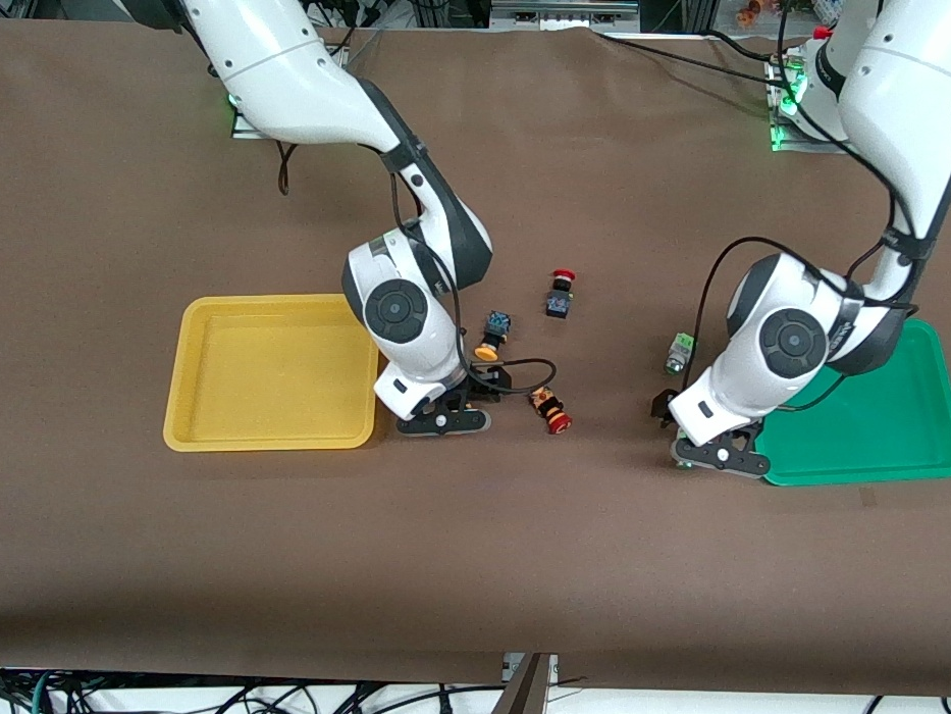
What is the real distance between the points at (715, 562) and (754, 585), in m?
0.066
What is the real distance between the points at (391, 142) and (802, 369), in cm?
49.4
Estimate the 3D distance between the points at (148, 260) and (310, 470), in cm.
49.8
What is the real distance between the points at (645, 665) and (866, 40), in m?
0.831
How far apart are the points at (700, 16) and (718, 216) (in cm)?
120.1
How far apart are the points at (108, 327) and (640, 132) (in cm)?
100.3
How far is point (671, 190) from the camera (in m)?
1.217
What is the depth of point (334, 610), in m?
0.985
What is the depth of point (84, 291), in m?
1.153
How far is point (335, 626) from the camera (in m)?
0.980
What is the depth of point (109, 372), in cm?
110.5
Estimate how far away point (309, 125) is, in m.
0.689
